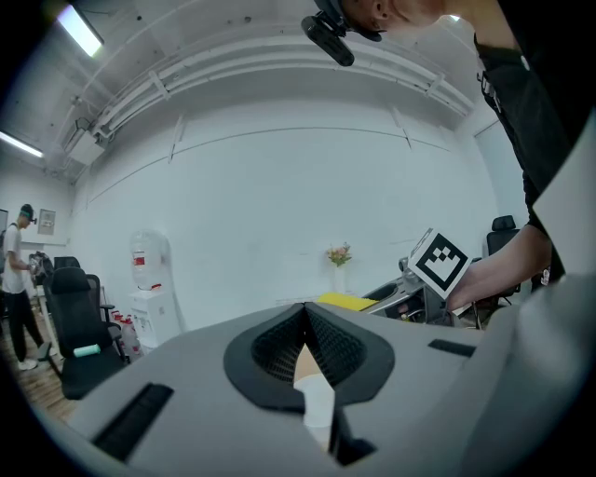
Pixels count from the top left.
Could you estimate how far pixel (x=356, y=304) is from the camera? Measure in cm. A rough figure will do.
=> 22 centimeters
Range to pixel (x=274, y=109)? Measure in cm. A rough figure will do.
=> 109 centimeters
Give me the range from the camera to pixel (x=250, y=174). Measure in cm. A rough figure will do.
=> 102 centimeters
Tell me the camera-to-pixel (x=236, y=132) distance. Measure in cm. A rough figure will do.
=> 105 centimeters
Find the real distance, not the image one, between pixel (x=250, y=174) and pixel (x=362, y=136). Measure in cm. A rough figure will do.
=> 108 centimeters
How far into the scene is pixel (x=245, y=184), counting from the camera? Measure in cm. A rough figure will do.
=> 102 centimeters
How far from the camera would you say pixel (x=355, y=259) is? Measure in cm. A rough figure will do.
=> 101 centimeters
